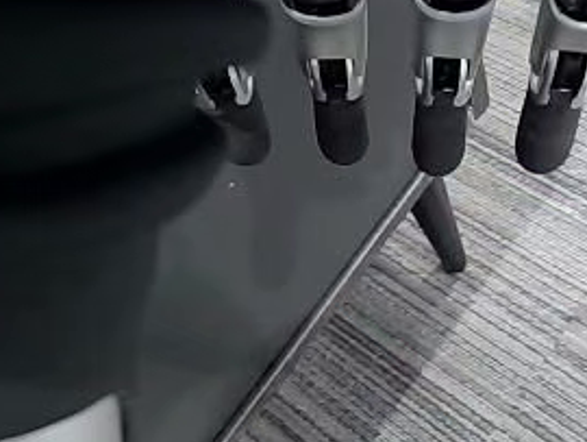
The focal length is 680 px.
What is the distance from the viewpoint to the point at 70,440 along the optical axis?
7.6 cm

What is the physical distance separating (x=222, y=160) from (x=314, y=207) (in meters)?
0.280

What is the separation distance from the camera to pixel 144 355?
1.037 ft

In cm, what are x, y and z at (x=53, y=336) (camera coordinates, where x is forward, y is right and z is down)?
(7.0, -2.3, 1.1)

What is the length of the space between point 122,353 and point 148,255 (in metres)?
0.012

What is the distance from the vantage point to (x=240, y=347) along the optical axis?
37.0 centimetres

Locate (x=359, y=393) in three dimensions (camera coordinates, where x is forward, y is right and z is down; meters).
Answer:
(0.629, 0.061, 0.162)

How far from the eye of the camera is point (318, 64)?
0.160m

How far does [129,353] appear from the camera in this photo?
80 mm

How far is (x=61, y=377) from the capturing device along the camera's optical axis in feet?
0.237

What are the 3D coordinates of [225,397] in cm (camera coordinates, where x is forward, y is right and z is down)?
(38.7, -3.9, 10.0)

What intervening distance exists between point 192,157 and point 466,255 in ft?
1.998

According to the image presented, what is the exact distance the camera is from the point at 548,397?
564mm

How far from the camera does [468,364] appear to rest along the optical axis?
0.602m

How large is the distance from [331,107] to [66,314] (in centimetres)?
11.6

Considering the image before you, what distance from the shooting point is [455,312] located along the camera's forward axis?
0.629 meters

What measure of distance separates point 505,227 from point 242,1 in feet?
2.030

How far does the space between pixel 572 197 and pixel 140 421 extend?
47.1cm
